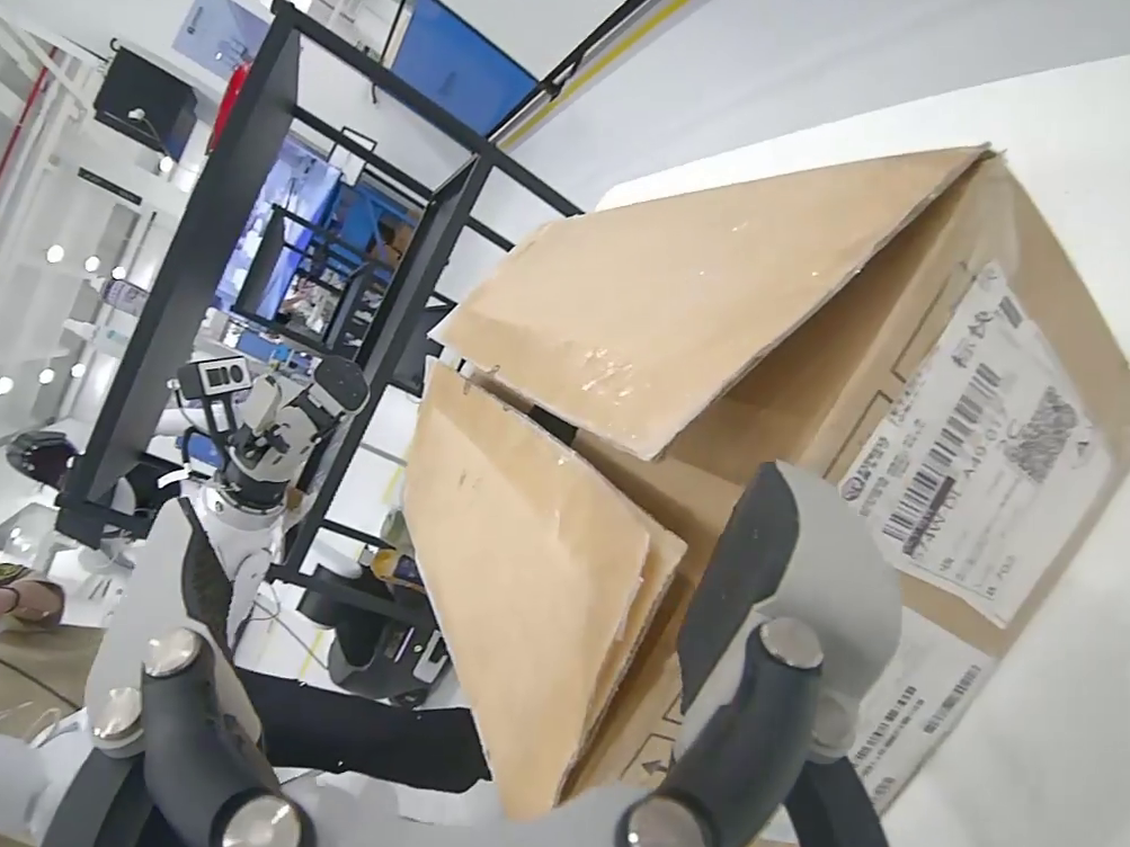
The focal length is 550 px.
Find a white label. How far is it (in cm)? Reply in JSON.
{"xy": [978, 424], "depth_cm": 15.4}
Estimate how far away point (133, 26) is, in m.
2.63
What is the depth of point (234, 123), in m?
0.72
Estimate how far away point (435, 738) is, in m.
0.98
